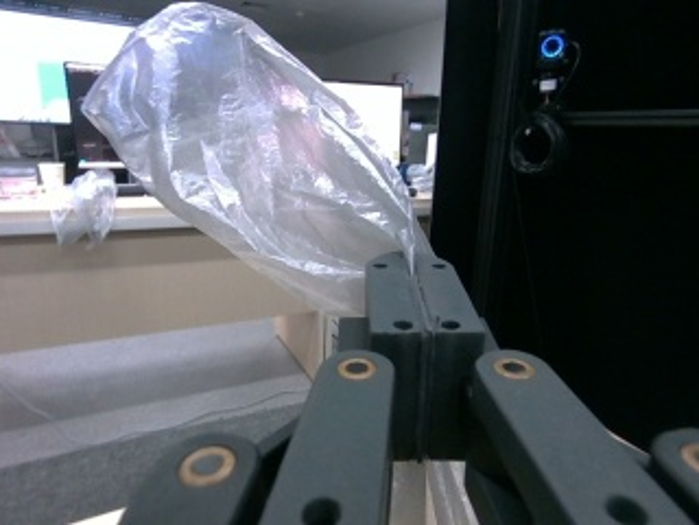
Going by depth from the camera, is the spot at (676, 423) the nearer one relative to the bag located at (254, 165)?
No.
How far does the camera sit from the spot at (219, 270)? Roughly is fine. Use a full sentence.
The estimated depth of the spot at (219, 270) from the camera is 1.64 meters.
What is the distance between the camera and the spot at (658, 337)? Roughly is fine. Use a full sentence.
In camera coordinates, the spot at (658, 337) has a depth of 1.15 meters.
Could you check which is nearer to the camera, the spot at (643, 51) or the spot at (536, 42)? Use a full sentence.
Comparing how far the spot at (643, 51) and the spot at (536, 42) are from the camera, the nearer is the spot at (643, 51).
how far away is the spot at (518, 324) from the camera in this shot
Roughly is fine. Use a full sentence.
The z-distance from the camera to the spot at (518, 324) is 1.56 meters.
Report the depth value at the spot at (628, 309). Roughly is fine. Use a full sentence.
Measured from the camera, the spot at (628, 309) is 1.22 meters away.
